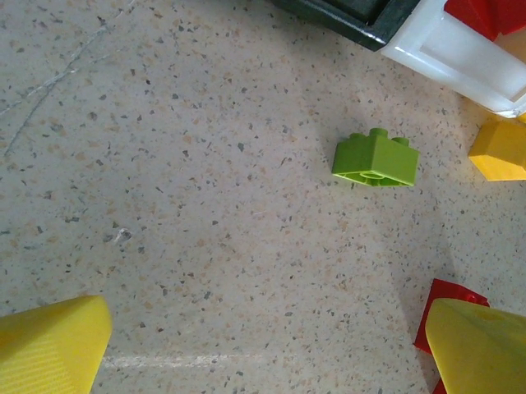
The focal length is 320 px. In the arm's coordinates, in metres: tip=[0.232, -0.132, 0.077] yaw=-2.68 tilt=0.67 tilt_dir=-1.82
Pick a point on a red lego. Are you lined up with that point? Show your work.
Red lego: pixel (442, 289)
Going straight down, the gripper lands at: (204, 270)
Error right in the picture ≈ 0.159 m
Error up in the picture ≈ -0.026 m
Picture right, in the arm's axes = (cos(yaw), sin(yaw)) = (cos(-2.68), sin(-2.68)) = (-0.895, -0.445)
Picture up, in the arm's axes = (-sin(yaw), cos(yaw)) = (0.445, -0.895)
Move = error right · picture right + error up · picture up = 0.159 · (-0.895, -0.445) + (-0.026) · (0.445, -0.895) = (-0.154, -0.047) m
Goal = tip + move = (0.232, -0.132) + (-0.154, -0.047) = (0.078, -0.179) m
Distance to move = √((-0.154)² + (-0.047)²) = 0.161 m
Lined up (within 0.02 m)? 0.161 ≥ 0.02, so no
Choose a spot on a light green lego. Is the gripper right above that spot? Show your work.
Light green lego: pixel (373, 160)
Going straight down, the gripper lands at: (204, 270)
Error right in the picture ≈ 0.074 m
Error up in the picture ≈ 0.052 m
Picture right, in the arm's axes = (cos(yaw), sin(yaw)) = (cos(-2.68), sin(-2.68)) = (-0.895, -0.445)
Picture up, in the arm's axes = (-sin(yaw), cos(yaw)) = (0.445, -0.895)
Move = error right · picture right + error up · picture up = 0.074 · (-0.895, -0.445) + 0.052 · (0.445, -0.895) = (-0.043, -0.079) m
Goal = tip + move = (0.232, -0.132) + (-0.043, -0.079) = (0.189, -0.211) m
Distance to move = √((-0.043)² + (-0.079)²) = 0.090 m
Lined up (within 0.02 m)? 0.090 ≥ 0.02, so no
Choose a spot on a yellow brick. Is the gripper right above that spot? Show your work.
Yellow brick: pixel (497, 152)
Going straight down, the gripper lands at: (204, 270)
Error right in the picture ≈ 0.202 m
Error up in the picture ≈ 0.068 m
Picture right, in the arm's axes = (cos(yaw), sin(yaw)) = (cos(-2.68), sin(-2.68)) = (-0.895, -0.445)
Picture up, in the arm's axes = (-sin(yaw), cos(yaw)) = (0.445, -0.895)
Move = error right · picture right + error up · picture up = 0.202 · (-0.895, -0.445) + 0.068 · (0.445, -0.895) = (-0.151, -0.151) m
Goal = tip + move = (0.232, -0.132) + (-0.151, -0.151) = (0.081, -0.283) m
Distance to move = √((-0.151)² + (-0.151)²) = 0.214 m
Lined up (within 0.02 m)? 0.214 ≥ 0.02, so no
